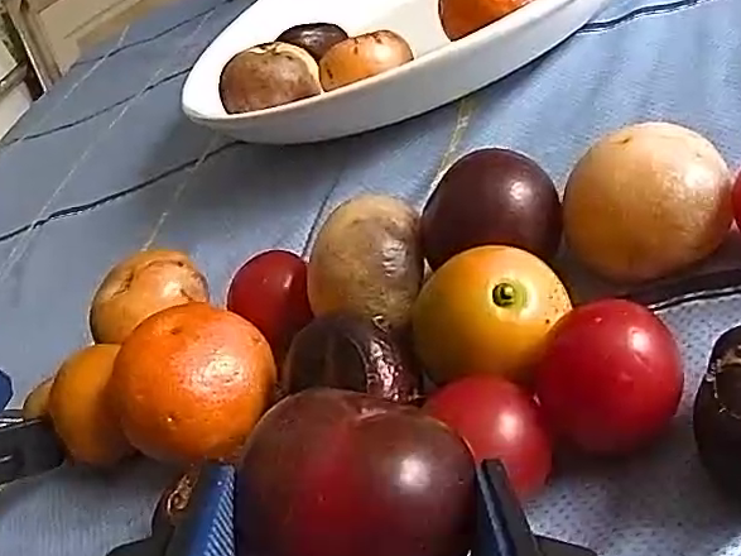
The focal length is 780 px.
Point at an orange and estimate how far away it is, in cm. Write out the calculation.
Pixel: (192, 383)
Edges: (174, 462), (210, 305)
Size in the image = √((210 − 174)² + (462 − 305)²) = 161 px
True size ≈ 4.4 cm
Distance = focal length × true size / size in the image = 780 × 4.4 / 161 = 21.3 cm
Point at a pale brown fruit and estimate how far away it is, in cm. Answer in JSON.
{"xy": [648, 212], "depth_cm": 17.7}
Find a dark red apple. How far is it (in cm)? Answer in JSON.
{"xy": [352, 492], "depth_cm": 10.9}
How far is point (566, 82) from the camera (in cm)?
28.2
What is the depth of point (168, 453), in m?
0.20
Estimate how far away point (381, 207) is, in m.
0.22
